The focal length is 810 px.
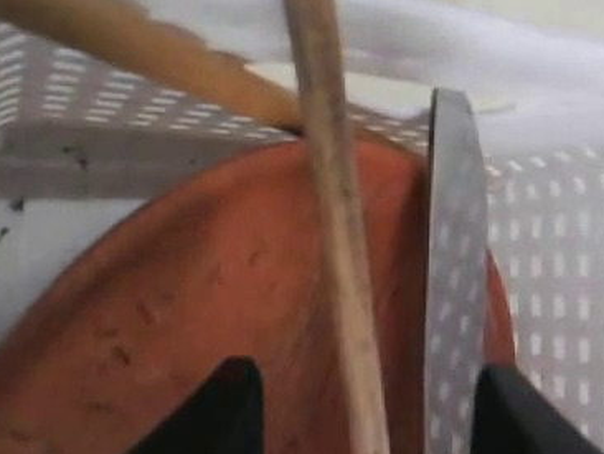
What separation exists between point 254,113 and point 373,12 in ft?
0.088

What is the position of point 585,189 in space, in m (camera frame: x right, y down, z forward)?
(0.063, -0.008, 0.177)

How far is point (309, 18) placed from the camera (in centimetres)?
10.5

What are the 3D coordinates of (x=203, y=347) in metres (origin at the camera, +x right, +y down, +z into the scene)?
(-0.016, 0.020, 0.134)

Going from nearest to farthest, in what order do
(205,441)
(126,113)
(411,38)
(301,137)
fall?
(205,441) → (411,38) → (301,137) → (126,113)

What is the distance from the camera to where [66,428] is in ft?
0.386

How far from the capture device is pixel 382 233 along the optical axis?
6.16 inches

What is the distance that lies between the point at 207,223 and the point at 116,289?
17 millimetres

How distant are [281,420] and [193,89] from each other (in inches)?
2.58

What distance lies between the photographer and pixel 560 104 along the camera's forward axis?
14.2 cm

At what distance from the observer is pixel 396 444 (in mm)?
163

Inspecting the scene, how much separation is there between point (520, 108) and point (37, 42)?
0.271 ft

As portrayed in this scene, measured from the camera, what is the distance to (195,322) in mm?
131

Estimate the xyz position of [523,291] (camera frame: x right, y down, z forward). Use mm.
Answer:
(54, 16, 195)

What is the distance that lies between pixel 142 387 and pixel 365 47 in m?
0.061

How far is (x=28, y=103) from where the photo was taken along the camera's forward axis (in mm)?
155

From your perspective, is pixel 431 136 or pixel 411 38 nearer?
pixel 411 38

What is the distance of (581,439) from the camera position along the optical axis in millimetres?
92

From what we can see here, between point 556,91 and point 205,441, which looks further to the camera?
point 556,91

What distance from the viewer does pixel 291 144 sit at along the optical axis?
0.133m

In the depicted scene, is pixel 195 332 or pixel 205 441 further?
pixel 195 332

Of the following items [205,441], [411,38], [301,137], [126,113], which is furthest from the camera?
[126,113]
